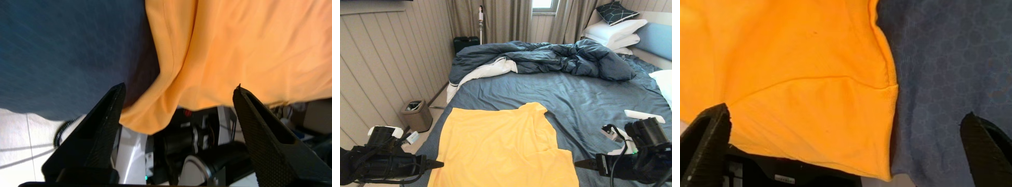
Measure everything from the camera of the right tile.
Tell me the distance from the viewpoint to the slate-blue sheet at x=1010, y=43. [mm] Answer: approx. 171 millimetres
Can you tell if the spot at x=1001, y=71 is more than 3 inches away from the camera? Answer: yes
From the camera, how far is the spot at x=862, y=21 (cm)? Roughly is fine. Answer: approx. 17 centimetres
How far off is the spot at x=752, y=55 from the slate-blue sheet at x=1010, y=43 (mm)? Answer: approx. 140 millimetres
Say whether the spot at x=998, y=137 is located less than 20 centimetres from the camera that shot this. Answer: yes
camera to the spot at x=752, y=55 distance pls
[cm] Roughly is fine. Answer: approx. 21 centimetres
